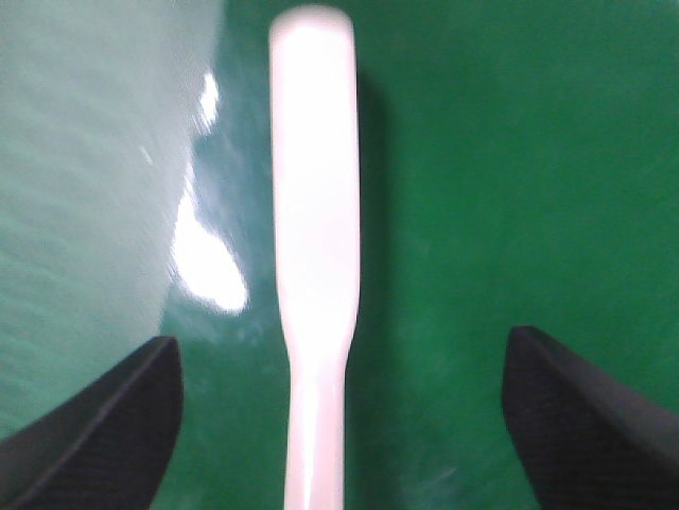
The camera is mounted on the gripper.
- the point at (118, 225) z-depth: 12 inches
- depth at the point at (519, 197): 11 inches
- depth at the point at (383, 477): 11 inches
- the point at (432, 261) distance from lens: 11 inches
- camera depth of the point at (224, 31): 12 inches
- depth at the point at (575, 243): 11 inches
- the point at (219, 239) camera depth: 11 inches
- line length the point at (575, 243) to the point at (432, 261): 3 inches
